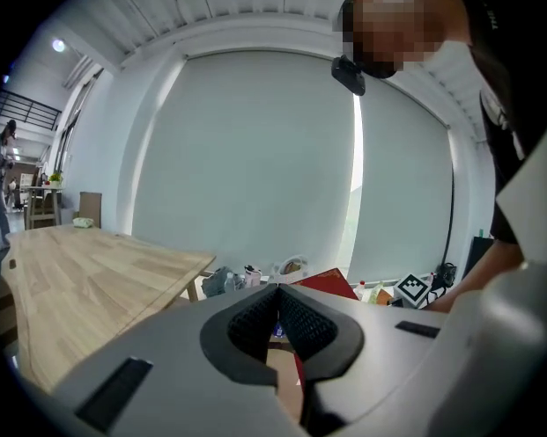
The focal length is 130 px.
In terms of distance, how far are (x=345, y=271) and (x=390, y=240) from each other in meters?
0.49

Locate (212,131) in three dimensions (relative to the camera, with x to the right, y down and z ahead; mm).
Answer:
(-439, -626, 807)

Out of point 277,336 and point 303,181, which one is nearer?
point 277,336

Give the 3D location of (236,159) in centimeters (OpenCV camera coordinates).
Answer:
(-25.0, -39.7, 83.5)

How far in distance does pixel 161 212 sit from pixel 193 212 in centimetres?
29.5

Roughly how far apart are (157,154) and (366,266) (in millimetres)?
1921

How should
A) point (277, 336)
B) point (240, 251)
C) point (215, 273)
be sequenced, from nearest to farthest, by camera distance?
point (277, 336)
point (215, 273)
point (240, 251)

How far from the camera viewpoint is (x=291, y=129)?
81.9cm

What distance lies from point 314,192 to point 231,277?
750 millimetres

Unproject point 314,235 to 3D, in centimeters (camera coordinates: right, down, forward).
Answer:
(28.3, 11.8, 90.6)

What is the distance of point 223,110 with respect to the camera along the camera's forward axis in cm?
79.2

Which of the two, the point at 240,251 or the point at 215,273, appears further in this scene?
the point at 240,251

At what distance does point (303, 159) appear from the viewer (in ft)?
2.77

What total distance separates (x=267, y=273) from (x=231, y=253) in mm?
298

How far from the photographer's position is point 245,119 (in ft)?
2.64

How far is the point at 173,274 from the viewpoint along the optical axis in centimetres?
36.4

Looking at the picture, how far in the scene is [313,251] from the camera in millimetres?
923

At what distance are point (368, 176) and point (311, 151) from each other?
47.7cm

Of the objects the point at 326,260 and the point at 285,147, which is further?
the point at 326,260

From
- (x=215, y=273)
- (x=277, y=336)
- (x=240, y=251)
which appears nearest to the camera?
(x=277, y=336)

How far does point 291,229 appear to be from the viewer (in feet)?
2.94

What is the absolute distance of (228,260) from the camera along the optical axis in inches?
35.71

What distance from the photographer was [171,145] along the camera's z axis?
805 mm
